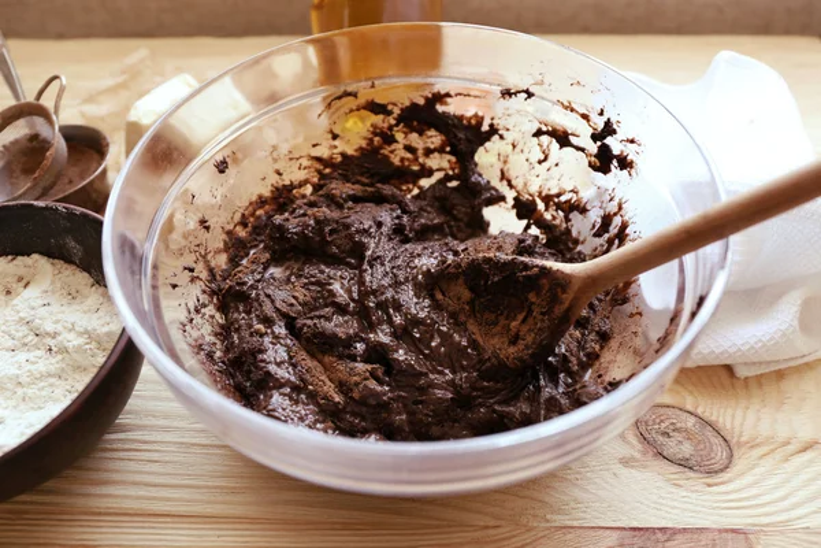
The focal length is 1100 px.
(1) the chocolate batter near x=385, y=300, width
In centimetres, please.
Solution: around 16.6 cm
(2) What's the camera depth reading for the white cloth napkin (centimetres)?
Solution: around 46.8 cm
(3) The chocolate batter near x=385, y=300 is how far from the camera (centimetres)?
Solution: around 45.7 cm
